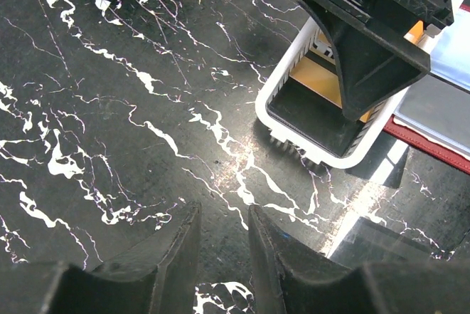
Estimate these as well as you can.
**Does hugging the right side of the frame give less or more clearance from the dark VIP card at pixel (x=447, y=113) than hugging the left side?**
less

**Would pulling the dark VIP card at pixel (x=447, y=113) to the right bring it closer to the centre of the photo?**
no

